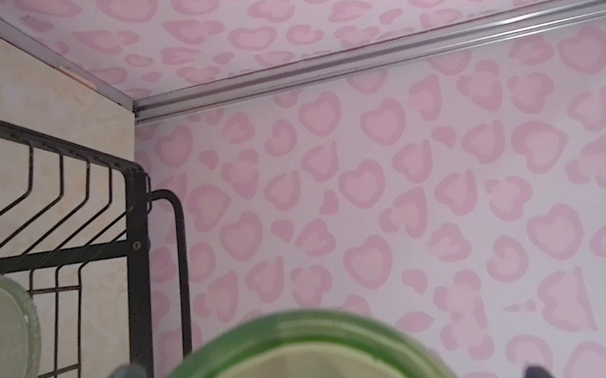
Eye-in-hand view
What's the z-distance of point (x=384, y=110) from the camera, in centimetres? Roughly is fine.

77

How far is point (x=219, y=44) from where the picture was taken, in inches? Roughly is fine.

28

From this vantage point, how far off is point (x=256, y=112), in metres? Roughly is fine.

0.83

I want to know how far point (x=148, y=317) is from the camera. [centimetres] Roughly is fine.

37

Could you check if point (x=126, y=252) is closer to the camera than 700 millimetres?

yes

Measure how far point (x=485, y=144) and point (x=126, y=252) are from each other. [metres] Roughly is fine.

0.54

